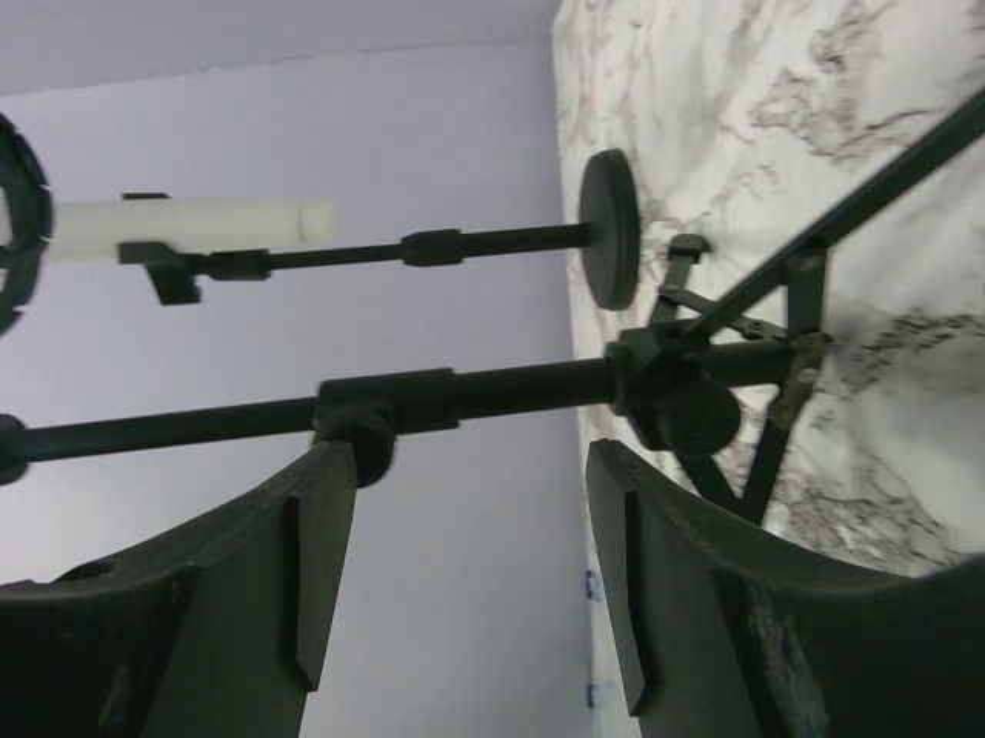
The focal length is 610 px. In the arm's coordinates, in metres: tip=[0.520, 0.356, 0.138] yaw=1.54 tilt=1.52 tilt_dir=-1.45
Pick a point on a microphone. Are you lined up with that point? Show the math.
Microphone: pixel (185, 226)
Spot straight below the gripper: (925, 422)
Error right in the image ≈ -0.207 m
Error up in the image ≈ -0.116 m, ignoring height (the point only appears above the landing spot because of the viewpoint)
Image right, in the arm's axes = (cos(yaw), sin(yaw)) = (cos(1.54), sin(1.54)) = (0.031, 1.000)
Image up, in the arm's axes = (-sin(yaw), cos(yaw)) = (-1.000, 0.031)
Move = error right × image right + error up × image up = -0.207 × (0.031, 1.000) + (-0.116) × (-1.000, 0.031) = (0.110, -0.211) m
New position = tip + move = (0.520, 0.356) + (0.110, -0.211) = (0.630, 0.145) m
Distance to move = √(0.110² + (-0.211)²) = 0.238 m
Lined up (within 0.02 m)? 0.238 ≥ 0.02, so no
